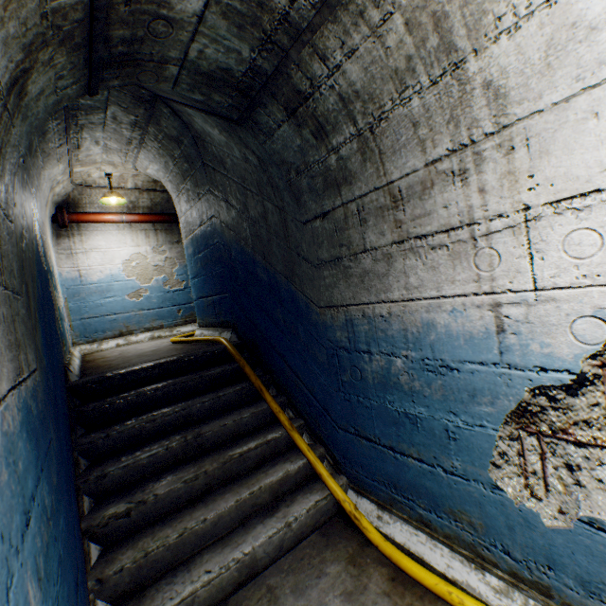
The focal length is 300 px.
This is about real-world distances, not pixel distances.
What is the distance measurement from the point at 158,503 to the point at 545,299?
2.55 m

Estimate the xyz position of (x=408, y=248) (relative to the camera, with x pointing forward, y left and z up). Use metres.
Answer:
(1.68, -0.59, 0.30)

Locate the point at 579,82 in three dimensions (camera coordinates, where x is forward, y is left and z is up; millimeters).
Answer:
(1038, -946, 754)

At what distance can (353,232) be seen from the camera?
1981 mm

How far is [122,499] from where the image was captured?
2045 mm

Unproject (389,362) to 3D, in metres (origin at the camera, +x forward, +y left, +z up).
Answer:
(1.92, -0.55, -0.37)

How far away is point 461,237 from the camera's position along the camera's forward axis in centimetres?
145

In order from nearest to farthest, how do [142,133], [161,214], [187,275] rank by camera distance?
[142,133] → [161,214] → [187,275]

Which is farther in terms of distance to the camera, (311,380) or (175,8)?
(311,380)

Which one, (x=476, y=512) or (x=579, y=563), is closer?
(x=579, y=563)

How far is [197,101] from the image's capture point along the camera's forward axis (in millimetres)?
2178

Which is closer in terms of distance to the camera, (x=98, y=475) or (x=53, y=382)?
(x=53, y=382)

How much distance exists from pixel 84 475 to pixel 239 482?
1058 millimetres

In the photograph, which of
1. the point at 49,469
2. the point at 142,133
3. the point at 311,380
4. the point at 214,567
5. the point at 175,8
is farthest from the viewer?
the point at 142,133

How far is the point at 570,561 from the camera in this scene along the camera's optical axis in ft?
4.27

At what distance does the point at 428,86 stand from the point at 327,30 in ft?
1.78

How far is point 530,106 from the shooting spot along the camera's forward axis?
1.15 metres

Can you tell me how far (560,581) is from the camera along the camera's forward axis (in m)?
1.34

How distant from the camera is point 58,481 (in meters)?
1.36

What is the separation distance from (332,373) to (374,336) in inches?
22.6

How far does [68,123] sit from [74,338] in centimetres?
358

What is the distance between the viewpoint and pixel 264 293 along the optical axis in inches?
120

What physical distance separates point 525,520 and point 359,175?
1.96 metres
